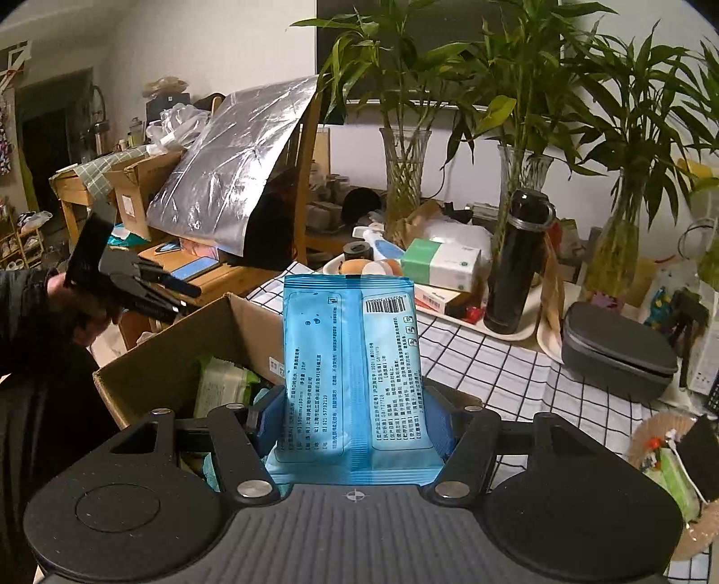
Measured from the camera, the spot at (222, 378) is 12 in away.
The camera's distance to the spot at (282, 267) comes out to 35 in.
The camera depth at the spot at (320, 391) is 5 in.
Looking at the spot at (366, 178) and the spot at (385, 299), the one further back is the spot at (366, 178).
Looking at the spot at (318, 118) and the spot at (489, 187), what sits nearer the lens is the spot at (318, 118).
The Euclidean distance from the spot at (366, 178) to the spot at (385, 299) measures 52 in.
